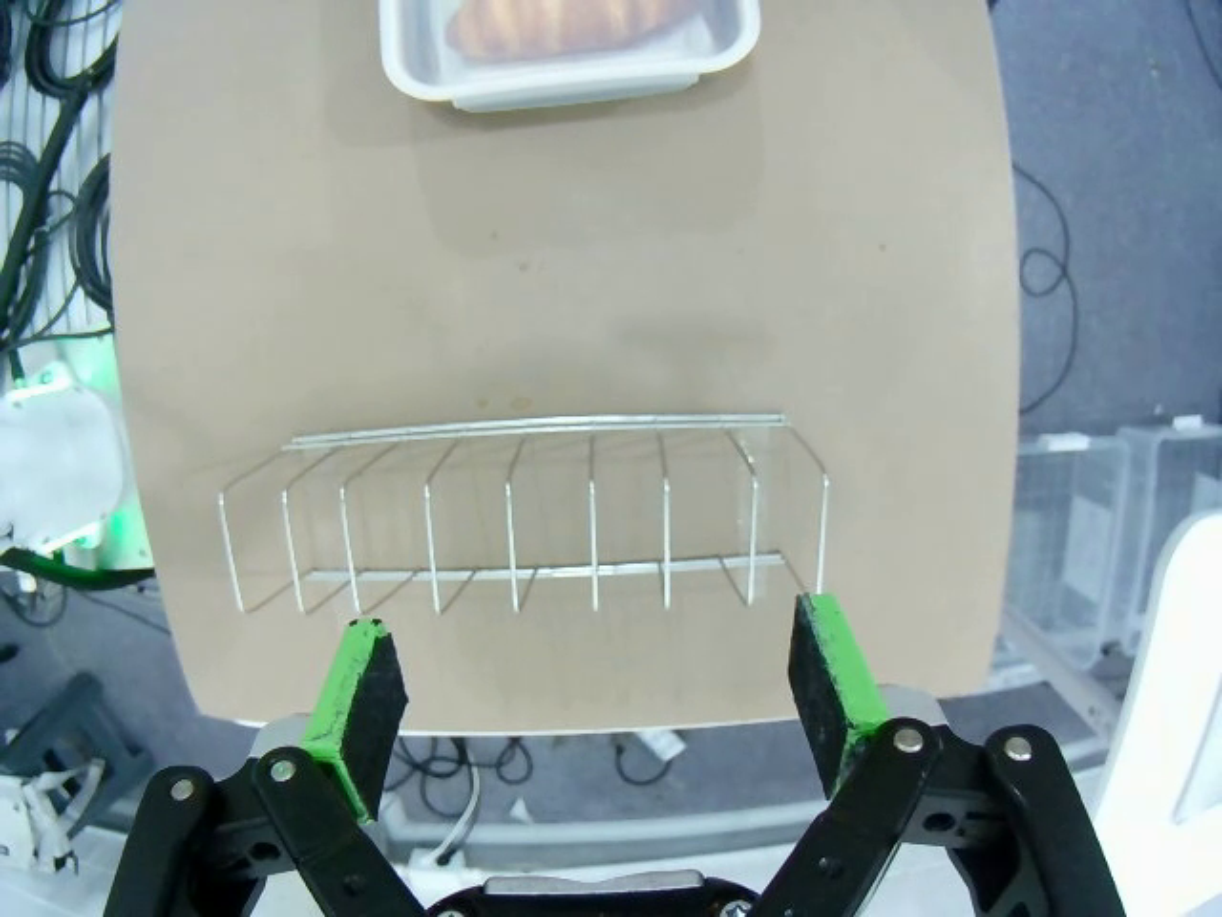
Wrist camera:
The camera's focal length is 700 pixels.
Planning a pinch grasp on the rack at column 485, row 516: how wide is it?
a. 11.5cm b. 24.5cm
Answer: a
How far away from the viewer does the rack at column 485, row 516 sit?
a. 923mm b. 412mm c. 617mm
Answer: b
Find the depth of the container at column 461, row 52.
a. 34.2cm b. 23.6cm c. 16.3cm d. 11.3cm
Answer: a
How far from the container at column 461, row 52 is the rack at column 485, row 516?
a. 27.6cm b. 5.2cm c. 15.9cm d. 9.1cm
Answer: a
